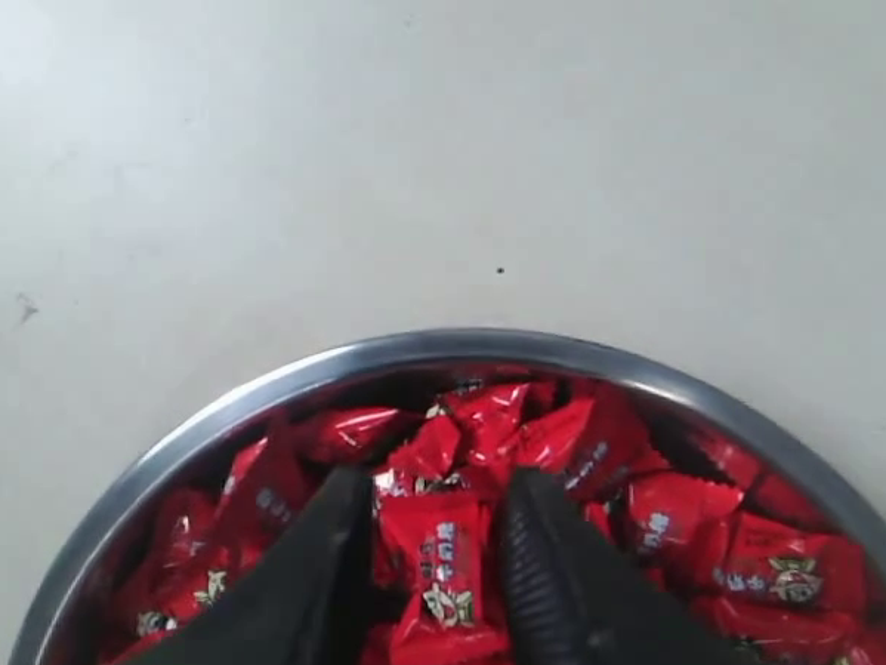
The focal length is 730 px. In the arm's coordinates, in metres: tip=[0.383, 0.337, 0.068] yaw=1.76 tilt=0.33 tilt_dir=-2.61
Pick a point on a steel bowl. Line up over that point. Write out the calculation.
Steel bowl: pixel (52, 652)
Going straight down, the gripper lands at: (463, 443)
Gap right in the image ≈ -0.097 m
Gap up in the image ≈ -0.052 m
Image right, in the arm's axes = (cos(yaw), sin(yaw)) = (cos(1.76), sin(1.76)) = (-0.188, 0.982)
Image up, in the arm's axes = (-sin(yaw), cos(yaw)) = (-0.982, -0.188)
Move = gap right × image right + gap up × image up = -0.097 × (-0.188, 0.982) + (-0.052) × (-0.982, -0.188) = (0.069, -0.085) m
New position = tip + move = (0.383, 0.337) + (0.069, -0.085) = (0.452, 0.252) m
Length of the move = √(0.069² + (-0.085)²) = 0.109 m
Lined up before moving (within 0.02 m)? 0.109 ≥ 0.02, so no
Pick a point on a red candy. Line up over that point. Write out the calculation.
Red candy: pixel (746, 556)
Going straight down, the gripper lands at: (463, 443)
Gap right in the image ≈ 0.069 m
Gap up in the image ≈ -0.026 m
Image right, in the arm's axes = (cos(yaw), sin(yaw)) = (cos(1.76), sin(1.76)) = (-0.188, 0.982)
Image up, in the arm's axes = (-sin(yaw), cos(yaw)) = (-0.982, -0.188)
Move = gap right × image right + gap up × image up = 0.069 × (-0.188, 0.982) + (-0.026) × (-0.982, -0.188) = (0.013, 0.073) m
New position = tip + move = (0.383, 0.337) + (0.013, 0.073) = (0.396, 0.410) m
Length of the move = √(0.013² + 0.073²) = 0.074 m
Lined up before moving (within 0.02 m)? 0.074 ≥ 0.02, so no
